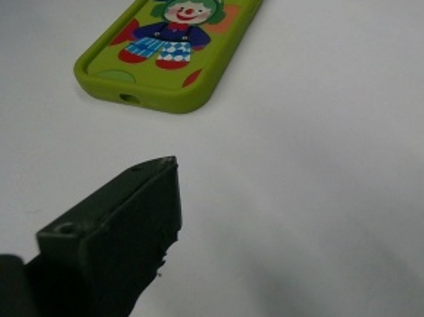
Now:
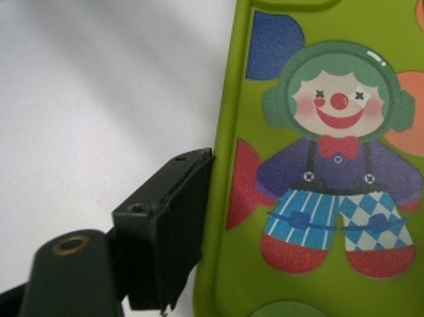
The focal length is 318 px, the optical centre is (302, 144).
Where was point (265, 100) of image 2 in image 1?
[152, 7]
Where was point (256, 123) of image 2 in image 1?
[145, 15]
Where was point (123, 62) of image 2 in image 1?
[92, 10]
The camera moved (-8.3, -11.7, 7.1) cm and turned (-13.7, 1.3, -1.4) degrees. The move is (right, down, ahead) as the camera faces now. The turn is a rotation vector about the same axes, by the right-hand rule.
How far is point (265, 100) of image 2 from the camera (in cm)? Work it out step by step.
Same point in image 1: (152, 7)
Lens distortion: small
Corrected for the turn = (152, 7) rotated by (13.7, -1.3, 1.4) degrees = (124, -103)
Disparity in y = -103 - 100 = -203 px
Pixels from centre = -103 - 144 = -247 px
Depth = (focal length × move down - pixels from centre × move ahead) / disparity = (318 × (-11.7) - (-247) × 7.1) / (-203) = (-3720.6 - (-1753.7)) / (-203) = -1966.9 / (-203) = 9.7 cm
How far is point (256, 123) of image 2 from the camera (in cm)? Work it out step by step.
Same point in image 1: (145, 15)
Lens distortion: small
Corrected for the turn = (145, 15) rotated by (13.7, -1.3, 1.4) degrees = (117, -92)
Disparity in y = -92 - 123 = -215 px
Pixels from centre = -92 - 144 = -236 px
Depth = (focal length × move down - pixels from centre × move ahead) / disparity = (318 × (-11.7) - (-236) × 7.1) / (-215) = (-3720.6 - (-1675.6)) / (-215) = -2045 / (-215) = 9.5 cm
